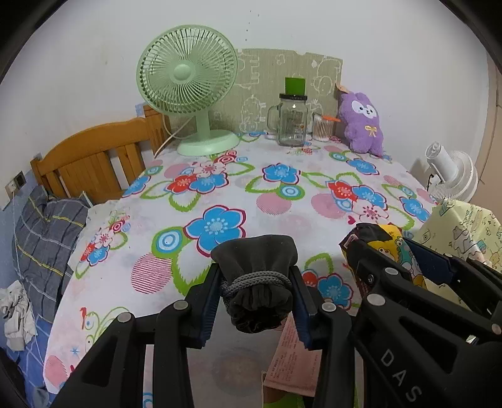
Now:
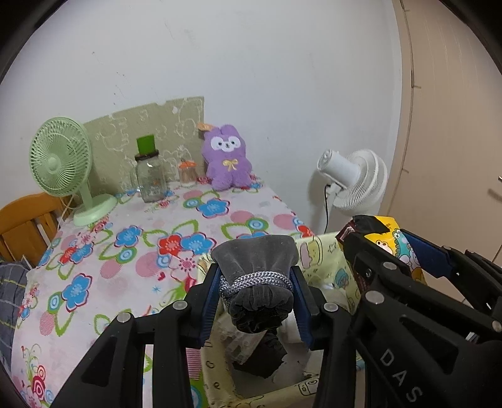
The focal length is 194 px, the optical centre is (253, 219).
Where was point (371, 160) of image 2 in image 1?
[467, 163]
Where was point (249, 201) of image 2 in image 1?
[390, 169]
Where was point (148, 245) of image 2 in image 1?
[316, 186]
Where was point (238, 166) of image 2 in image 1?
[377, 135]
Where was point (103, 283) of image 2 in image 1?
[268, 220]
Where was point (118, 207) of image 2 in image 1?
[244, 144]
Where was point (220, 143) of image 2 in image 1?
[361, 108]
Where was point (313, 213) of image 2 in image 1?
hidden
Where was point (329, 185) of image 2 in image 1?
[433, 176]
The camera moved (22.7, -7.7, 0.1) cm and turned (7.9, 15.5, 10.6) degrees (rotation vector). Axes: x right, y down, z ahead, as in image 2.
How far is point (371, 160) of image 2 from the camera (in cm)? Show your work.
Match in image 1: (467, 163)
Lens distortion: too large to triangulate
Depth by eye: about 61.0 cm
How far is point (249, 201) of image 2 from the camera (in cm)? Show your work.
Match in image 1: (390, 169)
Lens distortion: too large to triangulate
Depth by eye: about 50.7 cm
